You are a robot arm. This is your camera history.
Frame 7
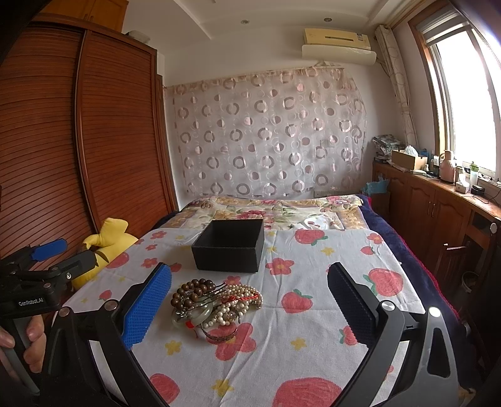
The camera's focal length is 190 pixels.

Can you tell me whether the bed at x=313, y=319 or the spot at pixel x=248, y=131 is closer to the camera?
The bed at x=313, y=319 is nearer.

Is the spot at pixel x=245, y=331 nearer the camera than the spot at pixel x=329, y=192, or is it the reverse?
The spot at pixel x=245, y=331 is closer.

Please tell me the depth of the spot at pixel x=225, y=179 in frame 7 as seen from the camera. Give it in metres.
Approximately 2.29 meters.

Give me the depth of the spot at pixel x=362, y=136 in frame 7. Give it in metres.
1.80 meters.

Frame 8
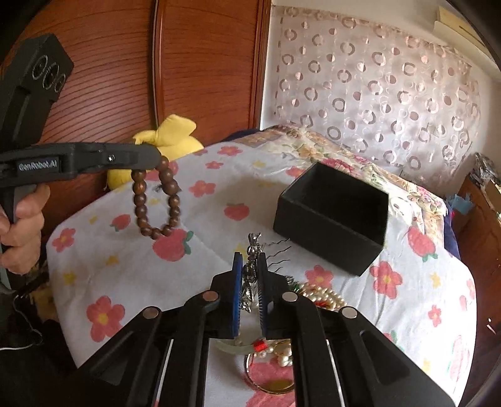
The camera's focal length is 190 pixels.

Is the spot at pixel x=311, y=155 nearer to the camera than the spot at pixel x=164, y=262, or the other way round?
The spot at pixel x=164, y=262 is nearer the lens.

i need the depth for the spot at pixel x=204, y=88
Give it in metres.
0.82 meters.

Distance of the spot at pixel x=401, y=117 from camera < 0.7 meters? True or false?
False

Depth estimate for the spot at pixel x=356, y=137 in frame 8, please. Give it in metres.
Depth: 1.65 meters.

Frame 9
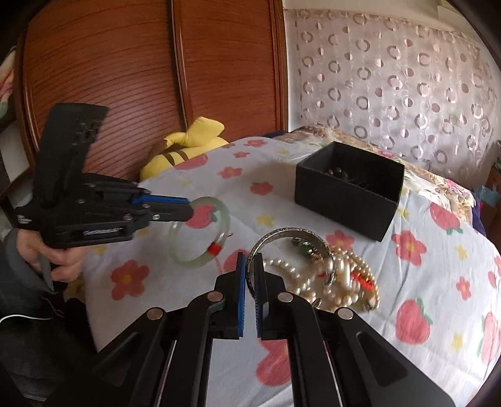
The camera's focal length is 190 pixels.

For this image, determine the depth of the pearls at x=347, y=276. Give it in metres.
It's roughly 0.15 meters from the lens.

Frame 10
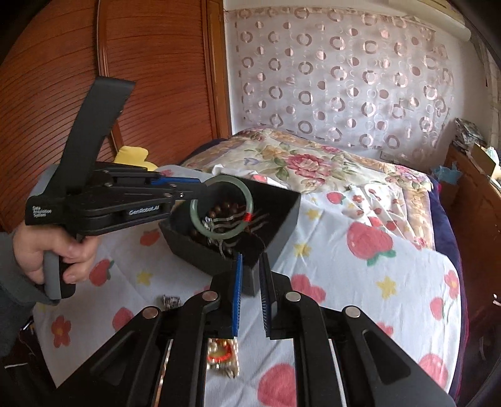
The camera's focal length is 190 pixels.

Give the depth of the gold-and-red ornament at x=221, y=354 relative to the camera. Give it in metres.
That's 0.14 meters.

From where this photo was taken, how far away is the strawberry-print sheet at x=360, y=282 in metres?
I'd say 0.19 meters.

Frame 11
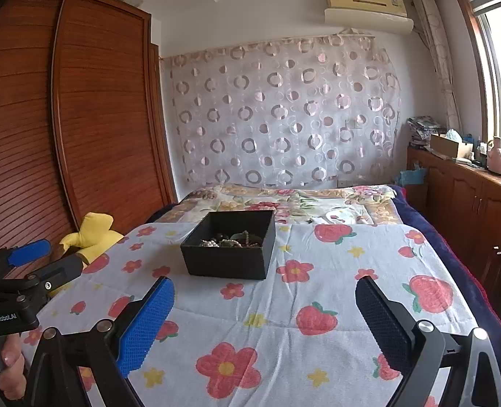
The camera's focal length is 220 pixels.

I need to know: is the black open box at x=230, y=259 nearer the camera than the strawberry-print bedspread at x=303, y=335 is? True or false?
False

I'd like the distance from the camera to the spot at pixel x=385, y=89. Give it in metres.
The spot at pixel x=385, y=89 sits about 1.62 meters away.

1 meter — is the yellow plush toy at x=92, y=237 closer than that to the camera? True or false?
True

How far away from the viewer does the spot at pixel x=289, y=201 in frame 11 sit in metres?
1.33 meters or so.

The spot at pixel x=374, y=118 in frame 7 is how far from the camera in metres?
About 1.70 meters.

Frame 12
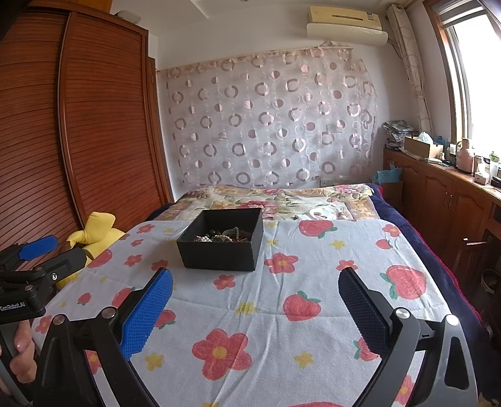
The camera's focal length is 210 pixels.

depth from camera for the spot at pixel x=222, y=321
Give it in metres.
It's about 0.23 meters away.

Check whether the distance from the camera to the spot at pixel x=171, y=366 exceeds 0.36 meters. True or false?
False

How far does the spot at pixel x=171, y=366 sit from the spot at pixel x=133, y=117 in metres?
About 1.33 meters.

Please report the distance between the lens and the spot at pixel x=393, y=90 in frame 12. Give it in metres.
Estimated at 1.57 meters.

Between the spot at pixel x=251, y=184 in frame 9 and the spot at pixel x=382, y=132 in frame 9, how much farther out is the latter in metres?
The spot at pixel x=382, y=132 in frame 9 is 1.18 meters farther back.

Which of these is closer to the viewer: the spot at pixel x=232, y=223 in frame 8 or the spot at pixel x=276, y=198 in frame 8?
The spot at pixel x=232, y=223 in frame 8 is in front.

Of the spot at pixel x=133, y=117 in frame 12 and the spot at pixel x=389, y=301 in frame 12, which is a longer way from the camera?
That would be the spot at pixel x=133, y=117 in frame 12.

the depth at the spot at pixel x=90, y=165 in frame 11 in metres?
The spot at pixel x=90, y=165 in frame 11 sits about 0.83 meters away.

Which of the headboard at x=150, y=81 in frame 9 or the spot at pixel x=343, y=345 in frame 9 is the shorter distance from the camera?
I'd say the spot at pixel x=343, y=345 in frame 9.

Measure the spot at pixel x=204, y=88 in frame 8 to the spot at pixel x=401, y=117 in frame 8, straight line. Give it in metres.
Roughly 1.73 meters in a straight line.

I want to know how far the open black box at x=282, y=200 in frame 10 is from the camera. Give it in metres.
It's about 0.25 meters away.

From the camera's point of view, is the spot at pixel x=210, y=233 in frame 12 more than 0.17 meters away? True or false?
True

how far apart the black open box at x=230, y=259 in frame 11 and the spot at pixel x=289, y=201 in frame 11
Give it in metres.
Best guess: 1.06 meters.

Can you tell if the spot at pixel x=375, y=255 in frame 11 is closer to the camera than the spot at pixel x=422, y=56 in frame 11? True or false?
True

